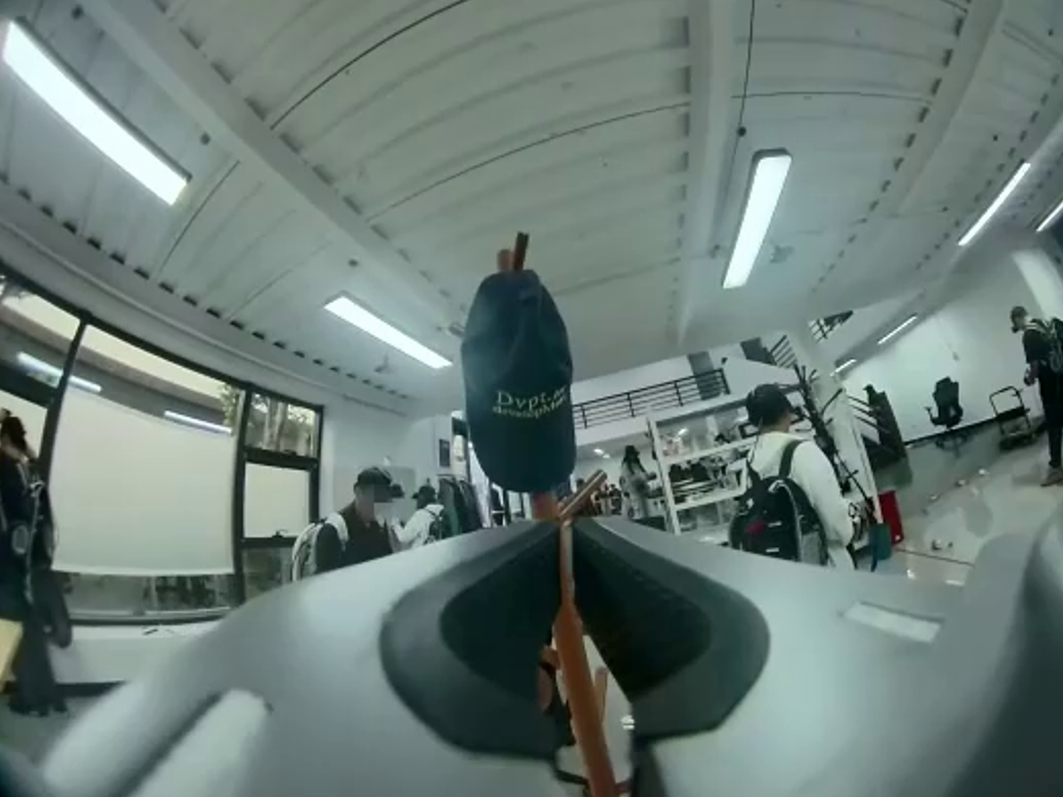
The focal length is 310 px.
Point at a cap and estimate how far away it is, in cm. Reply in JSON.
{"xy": [518, 370], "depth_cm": 28.9}
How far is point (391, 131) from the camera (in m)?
1.070
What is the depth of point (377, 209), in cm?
142.7
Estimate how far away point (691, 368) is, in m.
7.608
